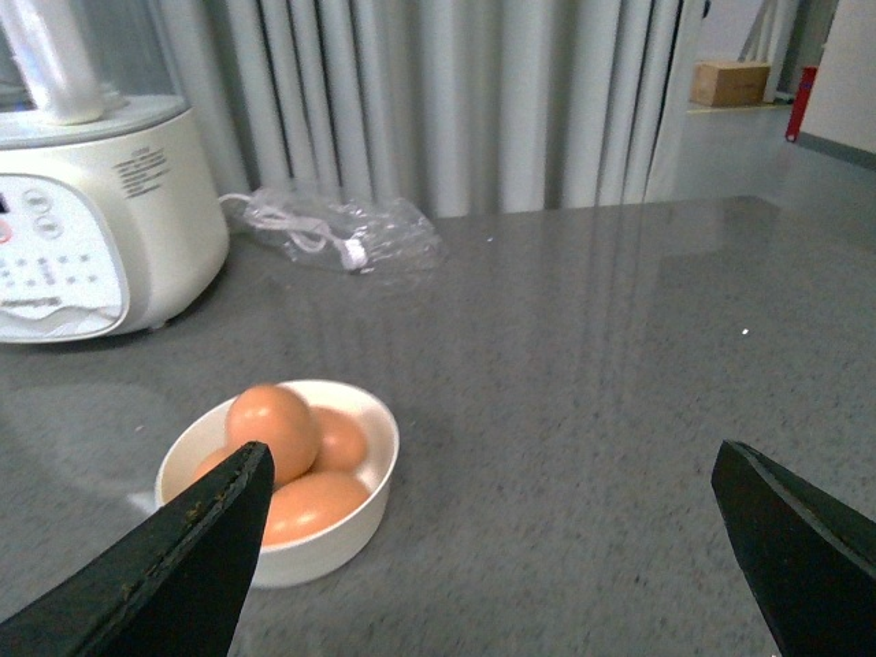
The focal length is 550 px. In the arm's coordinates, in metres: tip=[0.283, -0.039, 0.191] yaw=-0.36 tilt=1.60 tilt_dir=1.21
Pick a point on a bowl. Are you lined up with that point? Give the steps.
Bowl: pixel (296, 561)
Spot straight below the gripper: below the picture
Offset right in the picture ≈ -0.080 m
Offset up in the picture ≈ 0.087 m
Picture right, in the arm's axes = (cos(yaw), sin(yaw)) = (cos(-0.36), sin(-0.36)) = (0.936, -0.352)
Picture up, in the arm's axes = (-sin(yaw), cos(yaw)) = (0.352, 0.936)
Move = offset right × picture right + offset up × picture up = -0.080 × (0.936, -0.352) + 0.087 × (0.352, 0.936) = (-0.044, 0.110) m
Target = tip + move = (0.283, -0.039) + (-0.044, 0.110) = (0.239, 0.071) m
Length of the move = √((-0.044)² + 0.110²) = 0.118 m
Lined up (within 0.02 m)? 0.118 ≥ 0.02, so no
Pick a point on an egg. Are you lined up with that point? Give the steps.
Egg: pixel (308, 505)
Spot straight below the gripper: below the picture
Offset right in the picture ≈ -0.075 m
Offset up in the picture ≈ 0.104 m
Picture right, in the arm's axes = (cos(yaw), sin(yaw)) = (cos(-0.36), sin(-0.36)) = (0.936, -0.352)
Picture up, in the arm's axes = (-sin(yaw), cos(yaw)) = (0.352, 0.936)
Move = offset right × picture right + offset up × picture up = -0.075 × (0.936, -0.352) + 0.104 × (0.352, 0.936) = (-0.034, 0.124) m
Target = tip + move = (0.283, -0.039) + (-0.034, 0.124) = (0.249, 0.085) m
Length of the move = √((-0.034)² + 0.124²) = 0.129 m
Lined up (within 0.02 m)? 0.129 ≥ 0.02, so no
